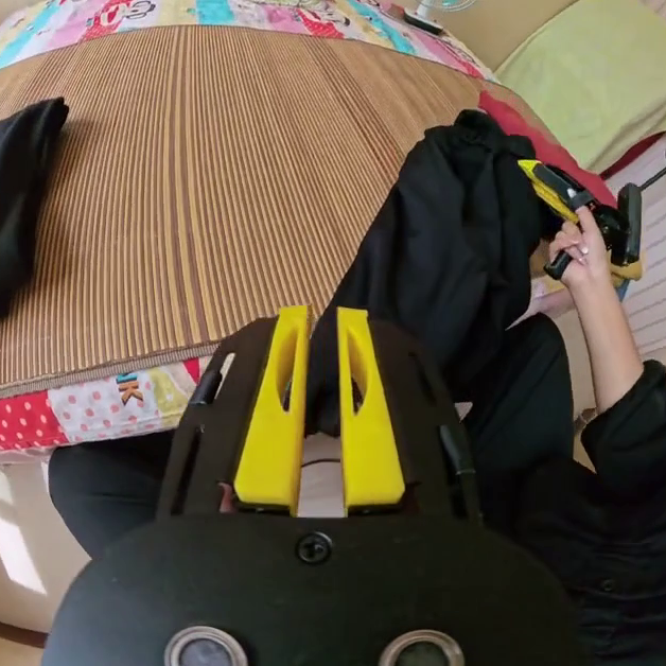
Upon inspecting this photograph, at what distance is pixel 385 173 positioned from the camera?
415mm

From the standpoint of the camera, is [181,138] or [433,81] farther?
[433,81]

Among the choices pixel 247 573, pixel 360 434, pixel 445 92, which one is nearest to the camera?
pixel 247 573

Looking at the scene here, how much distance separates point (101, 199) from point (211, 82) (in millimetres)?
308

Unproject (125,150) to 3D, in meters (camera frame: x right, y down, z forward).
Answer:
(-0.276, -0.239, 0.290)

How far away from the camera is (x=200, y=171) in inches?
12.51

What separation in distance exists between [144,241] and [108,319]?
93 millimetres

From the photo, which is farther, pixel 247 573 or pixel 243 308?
pixel 243 308

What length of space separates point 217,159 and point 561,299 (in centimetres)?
65.8

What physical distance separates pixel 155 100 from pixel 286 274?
1.250ft

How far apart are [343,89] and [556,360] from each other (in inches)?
24.86

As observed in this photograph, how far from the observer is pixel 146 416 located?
0.248 metres

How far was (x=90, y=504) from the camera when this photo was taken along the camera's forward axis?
0.718 ft

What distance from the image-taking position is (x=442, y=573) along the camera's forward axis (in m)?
0.043

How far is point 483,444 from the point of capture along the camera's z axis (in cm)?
42.3

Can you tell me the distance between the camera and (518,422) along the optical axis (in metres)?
0.397

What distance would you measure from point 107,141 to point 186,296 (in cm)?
28.0

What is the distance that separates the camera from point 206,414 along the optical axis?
78mm

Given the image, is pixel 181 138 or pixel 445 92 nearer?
pixel 181 138

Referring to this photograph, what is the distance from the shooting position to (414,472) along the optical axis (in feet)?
0.220

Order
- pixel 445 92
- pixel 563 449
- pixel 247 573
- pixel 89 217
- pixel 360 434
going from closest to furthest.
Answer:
pixel 247 573 → pixel 360 434 → pixel 89 217 → pixel 563 449 → pixel 445 92

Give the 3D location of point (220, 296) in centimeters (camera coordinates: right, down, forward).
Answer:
(-11.2, -3.6, 28.2)

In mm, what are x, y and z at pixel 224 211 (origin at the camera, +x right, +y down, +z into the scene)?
(-125, -139, 311)
